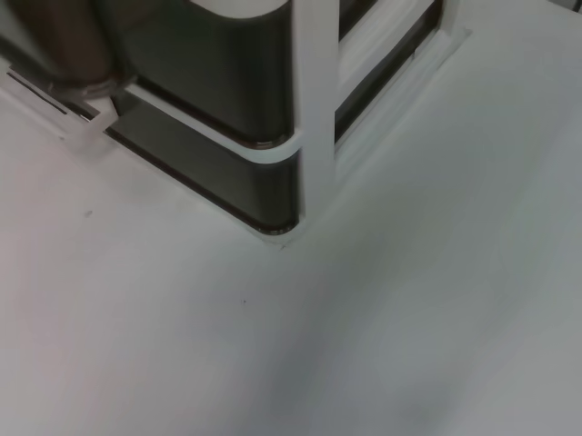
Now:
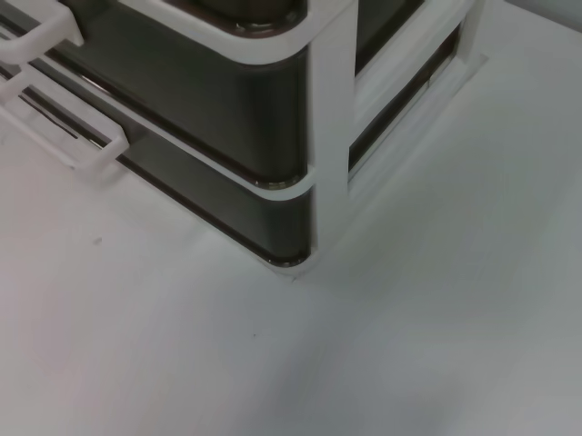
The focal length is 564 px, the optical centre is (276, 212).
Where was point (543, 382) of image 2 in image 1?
[525, 341]
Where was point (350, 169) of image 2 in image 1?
[337, 139]
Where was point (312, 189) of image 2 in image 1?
[299, 152]
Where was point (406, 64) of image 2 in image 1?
[390, 30]
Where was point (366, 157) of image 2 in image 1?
[352, 128]
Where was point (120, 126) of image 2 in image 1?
[109, 98]
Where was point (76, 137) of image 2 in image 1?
[65, 113]
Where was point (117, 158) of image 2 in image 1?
[105, 131]
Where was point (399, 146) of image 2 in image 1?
[385, 118]
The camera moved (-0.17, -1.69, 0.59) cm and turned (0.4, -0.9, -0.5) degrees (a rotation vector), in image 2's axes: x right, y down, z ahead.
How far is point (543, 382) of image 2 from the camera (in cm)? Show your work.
Match in image 1: (525, 341)
Lens distortion: small
Corrected for the turn = (525, 341) rotated by (-0.4, 0.9, 0.5) degrees = (535, 348)
Parallax in y = 348 - 382 = -34 px
Pixels from centre = 348 - 212 = 136 px
Depth = (focal length × move down - pixels from centre × move ahead) / parallax = (564 × (-1.69) - 136 × 0.59) / (-34) = (-953.16 - 80.24) / (-34) = -1033.4 / (-34) = 30.4 cm
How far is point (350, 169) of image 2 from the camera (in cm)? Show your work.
Match in image 1: (337, 139)
Lens distortion: small
Corrected for the turn = (337, 139) rotated by (-0.4, 0.9, 0.5) degrees = (347, 143)
Parallax in y = 143 - 169 = -26 px
Pixels from centre = 143 - 212 = -69 px
Depth = (focal length × move down - pixels from centre × move ahead) / parallax = (564 × (-1.69) - (-69) × 0.59) / (-26) = (-953.16 - (-40.71)) / (-26) = -912.45 / (-26) = 35.1 cm
